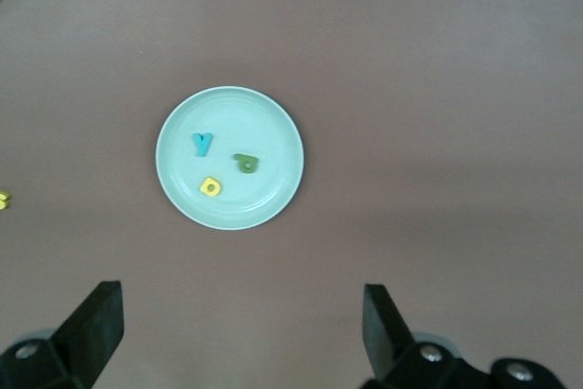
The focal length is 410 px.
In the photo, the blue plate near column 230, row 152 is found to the left of the gripper.
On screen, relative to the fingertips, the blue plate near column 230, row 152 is higher.
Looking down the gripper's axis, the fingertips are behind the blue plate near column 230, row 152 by 41.1 cm.
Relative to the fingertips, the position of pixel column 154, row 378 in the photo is lower.
